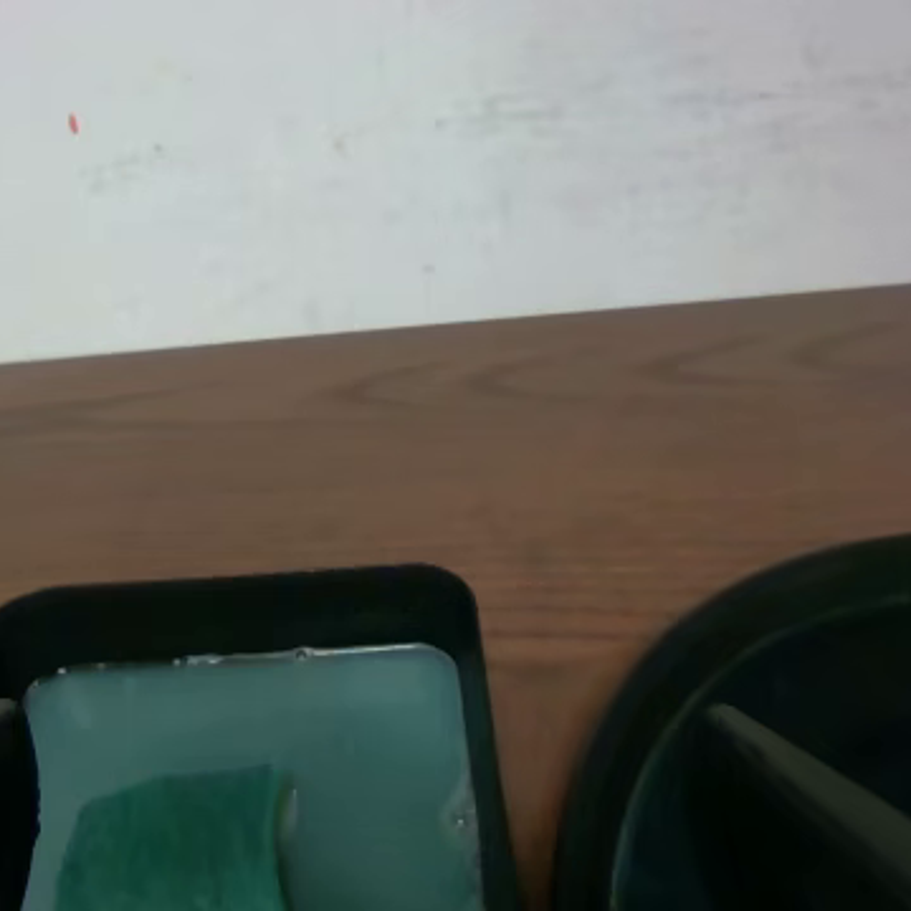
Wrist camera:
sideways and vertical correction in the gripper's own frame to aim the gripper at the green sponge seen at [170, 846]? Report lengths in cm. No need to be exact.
5 cm to the left, 13 cm down
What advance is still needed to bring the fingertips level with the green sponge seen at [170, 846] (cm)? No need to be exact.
9 cm
